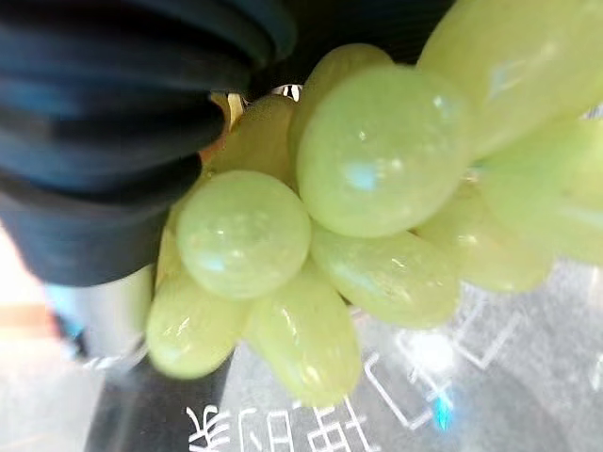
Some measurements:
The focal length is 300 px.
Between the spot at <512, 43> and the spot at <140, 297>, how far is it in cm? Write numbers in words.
Ten centimetres

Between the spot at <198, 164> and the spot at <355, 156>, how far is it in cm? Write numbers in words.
Three centimetres

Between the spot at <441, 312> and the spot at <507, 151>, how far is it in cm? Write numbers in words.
Four centimetres

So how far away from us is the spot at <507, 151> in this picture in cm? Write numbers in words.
Seven centimetres

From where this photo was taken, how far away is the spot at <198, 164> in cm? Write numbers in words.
Six centimetres

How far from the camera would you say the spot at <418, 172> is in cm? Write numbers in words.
Six centimetres

